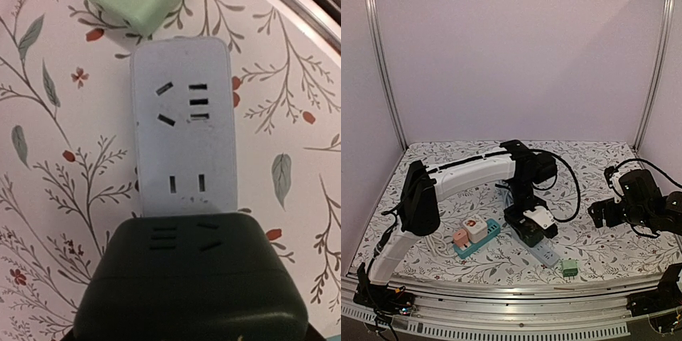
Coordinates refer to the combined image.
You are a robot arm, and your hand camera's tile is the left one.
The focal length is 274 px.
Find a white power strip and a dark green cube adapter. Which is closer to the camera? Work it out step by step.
White power strip: at (183, 126), depth ≈ 11.5 cm
Dark green cube adapter: at (191, 298), depth ≈ 5.6 cm
Compare the depths: 5.6 < 11.5
Answer: dark green cube adapter
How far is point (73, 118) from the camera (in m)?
0.141
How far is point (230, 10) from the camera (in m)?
0.132
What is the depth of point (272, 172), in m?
0.147
